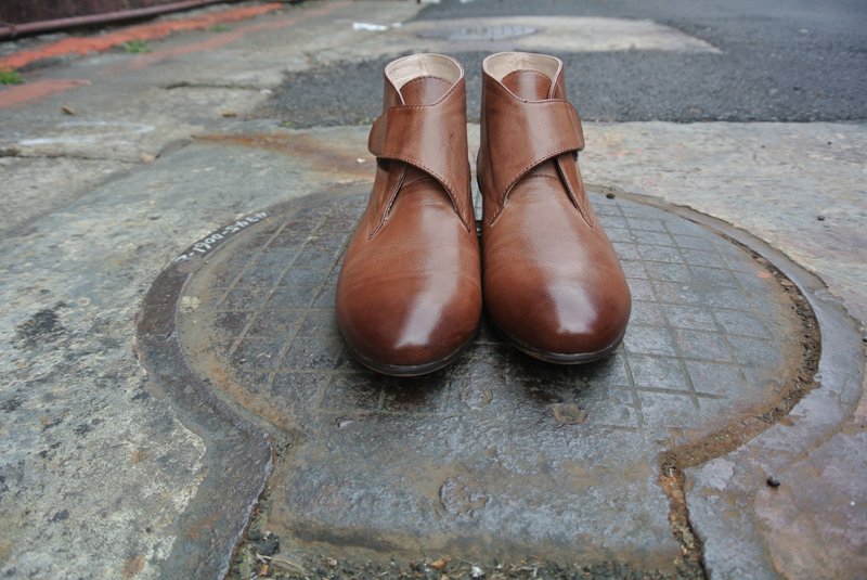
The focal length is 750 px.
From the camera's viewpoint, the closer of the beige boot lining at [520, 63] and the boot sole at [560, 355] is the boot sole.
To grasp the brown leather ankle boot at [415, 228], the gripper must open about 3.5 inches.
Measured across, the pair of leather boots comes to 9.1 inches.
